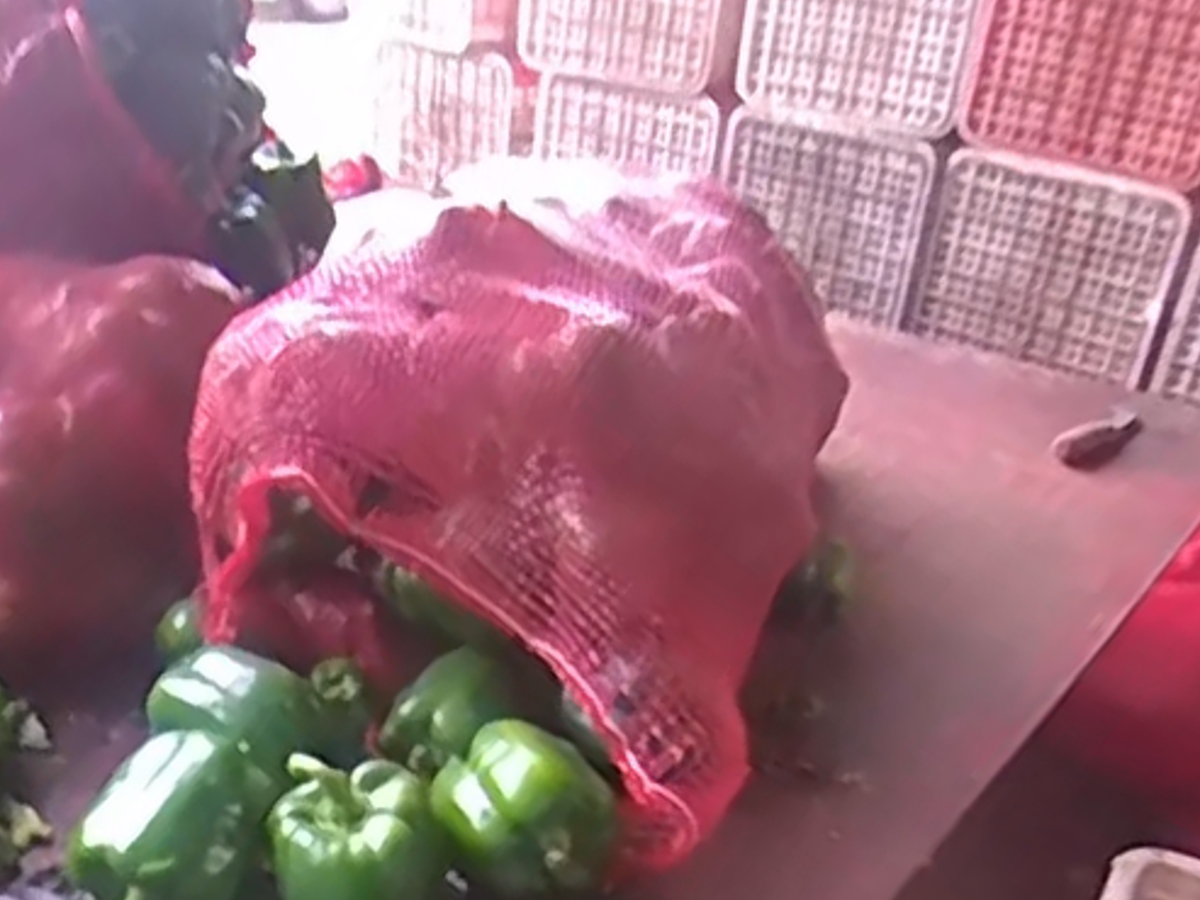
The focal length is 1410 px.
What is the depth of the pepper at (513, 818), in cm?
83.3
